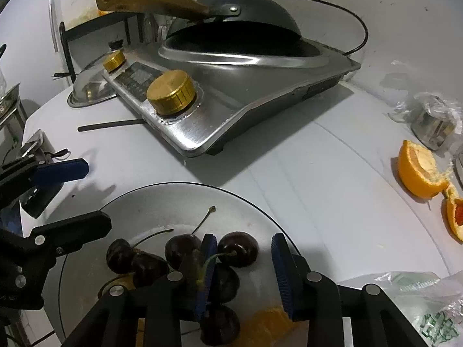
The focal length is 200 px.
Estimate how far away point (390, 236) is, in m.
0.167
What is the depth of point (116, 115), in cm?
26.7
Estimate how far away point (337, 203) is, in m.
0.190
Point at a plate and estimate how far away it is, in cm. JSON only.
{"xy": [146, 210], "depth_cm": 14.9}
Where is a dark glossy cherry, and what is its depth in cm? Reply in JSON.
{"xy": [240, 247], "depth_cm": 10.9}
